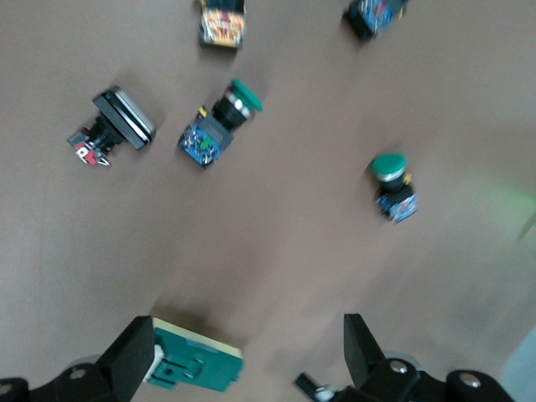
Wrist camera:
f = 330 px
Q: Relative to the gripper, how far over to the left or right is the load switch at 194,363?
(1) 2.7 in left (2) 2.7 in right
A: 1
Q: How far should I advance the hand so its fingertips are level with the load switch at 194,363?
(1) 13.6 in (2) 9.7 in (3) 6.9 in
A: 3
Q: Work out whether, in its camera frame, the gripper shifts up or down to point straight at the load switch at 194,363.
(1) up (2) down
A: 2
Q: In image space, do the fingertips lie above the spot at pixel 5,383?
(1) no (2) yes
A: 2
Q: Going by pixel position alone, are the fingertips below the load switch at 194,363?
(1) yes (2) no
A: 2
